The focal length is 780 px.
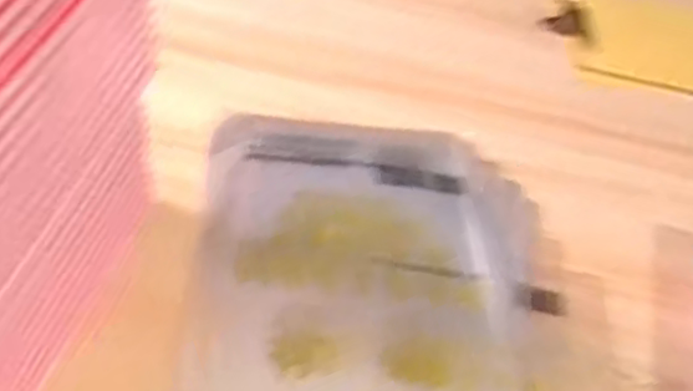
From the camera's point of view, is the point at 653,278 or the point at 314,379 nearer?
the point at 314,379

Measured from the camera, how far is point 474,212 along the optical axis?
64.6 centimetres

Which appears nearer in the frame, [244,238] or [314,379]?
[314,379]

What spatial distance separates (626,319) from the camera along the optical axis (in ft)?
1.945

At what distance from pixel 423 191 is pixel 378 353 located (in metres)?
0.173

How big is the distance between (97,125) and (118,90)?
0.027 metres

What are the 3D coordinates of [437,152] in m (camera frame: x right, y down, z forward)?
(0.082, -0.038, 0.707)

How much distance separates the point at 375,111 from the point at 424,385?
0.348 meters

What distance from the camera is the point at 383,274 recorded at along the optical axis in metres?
0.583

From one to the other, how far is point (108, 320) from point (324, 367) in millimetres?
145

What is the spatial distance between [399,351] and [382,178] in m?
0.180

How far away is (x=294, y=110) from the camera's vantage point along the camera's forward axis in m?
0.764

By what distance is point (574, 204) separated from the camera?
696 mm

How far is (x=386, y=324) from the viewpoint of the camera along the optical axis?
1.788 feet

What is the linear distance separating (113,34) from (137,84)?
0.128 ft

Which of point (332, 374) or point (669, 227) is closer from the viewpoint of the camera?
point (332, 374)

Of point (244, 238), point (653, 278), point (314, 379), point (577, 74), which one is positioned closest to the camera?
point (314, 379)

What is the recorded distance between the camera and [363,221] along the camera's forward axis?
2.044ft

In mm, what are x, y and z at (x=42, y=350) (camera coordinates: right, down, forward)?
(-190, 97, 479)

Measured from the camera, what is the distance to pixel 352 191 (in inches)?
25.57

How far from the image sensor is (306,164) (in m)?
0.661

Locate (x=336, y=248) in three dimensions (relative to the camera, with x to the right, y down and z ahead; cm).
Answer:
(-0.8, 4.1, 59.8)

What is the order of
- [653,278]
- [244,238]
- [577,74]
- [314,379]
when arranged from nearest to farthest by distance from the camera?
[314,379] < [244,238] < [653,278] < [577,74]
